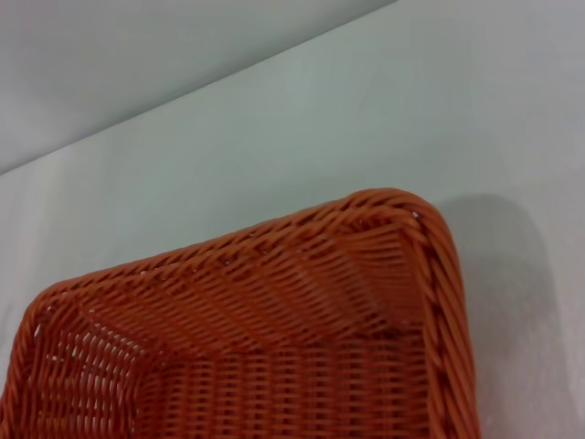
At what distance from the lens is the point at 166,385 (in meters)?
0.370

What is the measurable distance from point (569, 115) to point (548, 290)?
9.4cm

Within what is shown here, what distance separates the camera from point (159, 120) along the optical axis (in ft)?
1.775

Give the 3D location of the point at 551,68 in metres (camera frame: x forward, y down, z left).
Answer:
(0.305, -0.083, -0.138)

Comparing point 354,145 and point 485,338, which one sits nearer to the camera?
point 485,338

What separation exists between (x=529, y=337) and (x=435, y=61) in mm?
187

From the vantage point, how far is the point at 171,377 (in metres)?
0.369

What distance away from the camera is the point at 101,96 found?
0.552 meters

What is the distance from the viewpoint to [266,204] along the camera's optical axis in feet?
1.313

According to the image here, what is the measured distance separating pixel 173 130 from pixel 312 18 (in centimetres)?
16.8

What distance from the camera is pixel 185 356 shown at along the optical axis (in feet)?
1.188

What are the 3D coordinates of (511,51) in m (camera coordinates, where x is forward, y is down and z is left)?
(0.325, -0.098, -0.124)

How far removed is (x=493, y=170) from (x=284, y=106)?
0.187 meters

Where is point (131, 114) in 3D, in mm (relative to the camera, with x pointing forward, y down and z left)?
(578, -110, 174)

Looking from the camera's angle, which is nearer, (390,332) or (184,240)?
(390,332)

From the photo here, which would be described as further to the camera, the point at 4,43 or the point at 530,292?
the point at 4,43

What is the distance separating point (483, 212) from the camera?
294mm

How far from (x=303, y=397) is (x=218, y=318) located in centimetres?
6.5

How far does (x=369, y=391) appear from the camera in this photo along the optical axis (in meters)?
0.282

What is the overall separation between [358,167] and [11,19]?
32.3 centimetres

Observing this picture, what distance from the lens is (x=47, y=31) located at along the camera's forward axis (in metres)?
0.474
